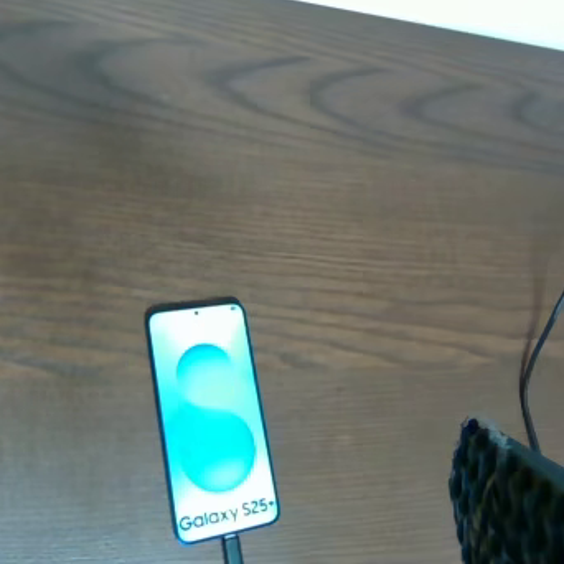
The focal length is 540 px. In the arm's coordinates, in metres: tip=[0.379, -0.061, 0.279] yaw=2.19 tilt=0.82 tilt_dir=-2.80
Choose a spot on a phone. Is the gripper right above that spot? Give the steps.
Phone: pixel (206, 385)
Going straight down, the gripper lands at: (82, 449)
Gap right in the picture ~ 0.082 m
Gap up in the picture ~ 0.045 m
Picture right, in the arm's axes = (cos(yaw), sin(yaw)) = (cos(2.19), sin(2.19)) = (-0.580, 0.814)
Picture up, in the arm's axes = (-sin(yaw), cos(yaw)) = (-0.814, -0.580)
Move = gap right * picture right + gap up * picture up = 0.082 * (-0.580, 0.814) + 0.045 * (-0.814, -0.580) = (-0.084, 0.041) m
Goal = tip + move = (0.379, -0.061) + (-0.084, 0.041) = (0.295, -0.020) m
Length of the move = sqrt((-0.084)**2 + 0.041**2) = 0.093 m
Lined up (within 0.02 m)? 0.093 >= 0.02, so no
